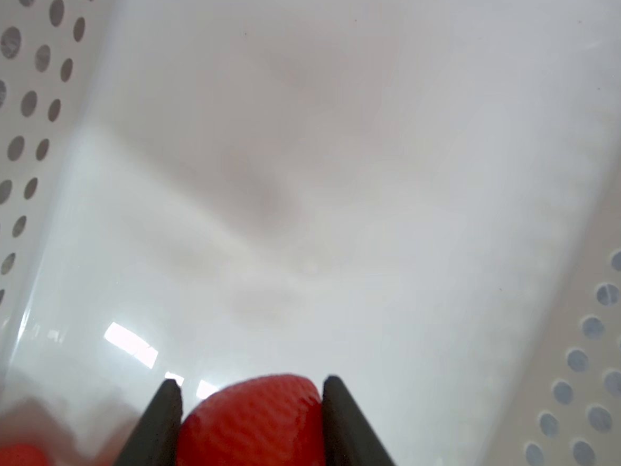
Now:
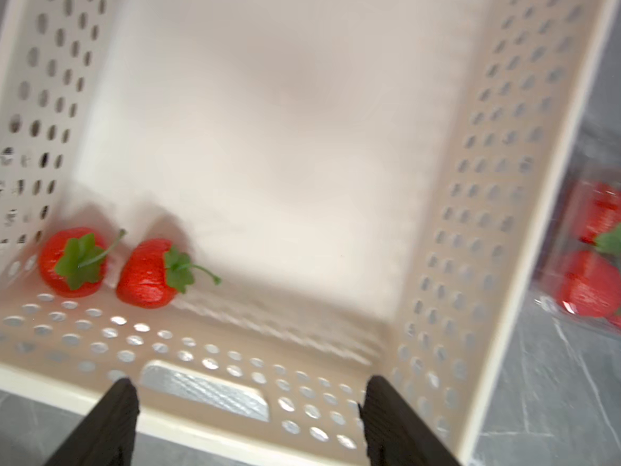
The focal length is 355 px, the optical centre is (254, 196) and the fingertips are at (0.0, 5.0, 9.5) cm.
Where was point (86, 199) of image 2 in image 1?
[25, 393]
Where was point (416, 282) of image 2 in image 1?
out of view
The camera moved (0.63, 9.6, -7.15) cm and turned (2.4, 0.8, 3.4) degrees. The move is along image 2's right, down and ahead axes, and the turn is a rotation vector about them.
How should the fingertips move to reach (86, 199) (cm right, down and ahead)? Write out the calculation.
Match in image 1: (25, 393)
Lens distortion: small
Without the rotation = (25, 393) rotated by (-2.4, -0.8, -3.4) degrees = (25, 429)
Shift in y = 429 - 199 = 230 px
Pixels from centre = 429 - 196 = 233 px
Depth = (focal length * move down - pixels from centre * move ahead) / shift = (355 * 9.6 - 233 * (-7.15)) / 230 = (3408 - (-1665.95)) / 230 = 5073.95 / 230 = 22.1 cm
Right of the camera = (x - centre x) * depth / focal length = (86 - 254) * 22.1 / 355 = -10.5 cm
Down from the camera = (y - centre y) * depth / focal length = (199 - 196) * 22.1 / 355 = 0.2 cm
From the fingertips = (right, down, depth) - fingertips = (-10.5, 0.2, 22.1) - (0.0, 5.0, 9.5) = (-10.5, -4.8, 12.6) cm
Would closing now pinch that exact spot? no
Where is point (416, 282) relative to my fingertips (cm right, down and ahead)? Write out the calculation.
Match in image 1: out of view, so can't triangulate
Estimated depth: about 23.7 cm
Right of the camera: about 10.9 cm
Down from the camera: about 5.4 cm
From the fingertips = (right, down, depth) - fingertips = (10.9, 5.4, 23.7) - (0.0, 5.0, 9.5) = (10.9, 0.4, 14.2) cm
Would closing now pinch that exact spot? no
